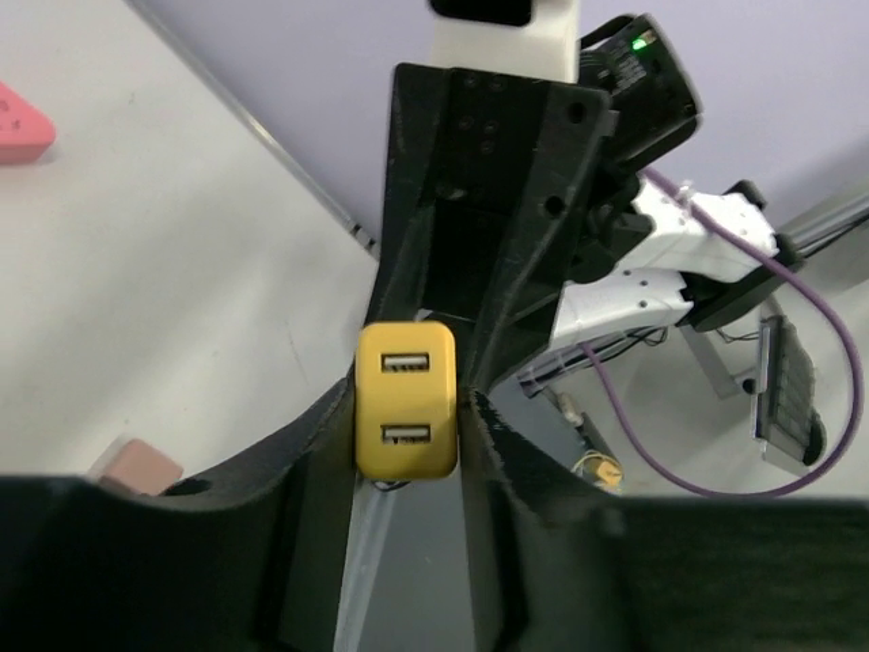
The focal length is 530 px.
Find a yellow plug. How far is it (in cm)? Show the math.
Position in the image: (405, 359)
Edges: (404, 322), (407, 480)
Size in pixels = √((407 - 404)² + (480 - 322)²) = 158 px
Actual size ≈ 3.9 cm
Distance = focal length × actual size / size in pixels = 530 × 3.9 / 158 = 13.1 cm
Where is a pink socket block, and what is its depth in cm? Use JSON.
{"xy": [25, 129], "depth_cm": 37.6}
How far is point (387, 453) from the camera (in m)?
0.130
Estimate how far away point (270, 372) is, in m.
0.486
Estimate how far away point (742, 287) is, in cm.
46.8
